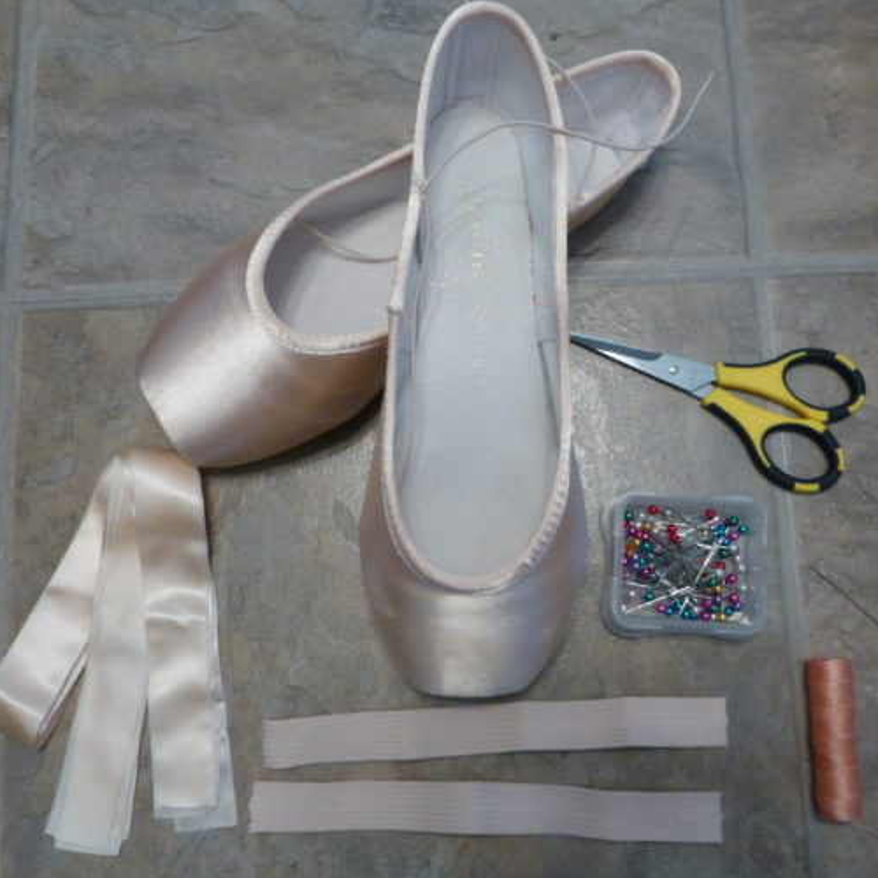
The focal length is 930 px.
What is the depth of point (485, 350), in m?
0.29
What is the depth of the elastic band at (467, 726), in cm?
35.4
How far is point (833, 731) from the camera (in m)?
0.34
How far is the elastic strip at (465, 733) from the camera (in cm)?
35.4
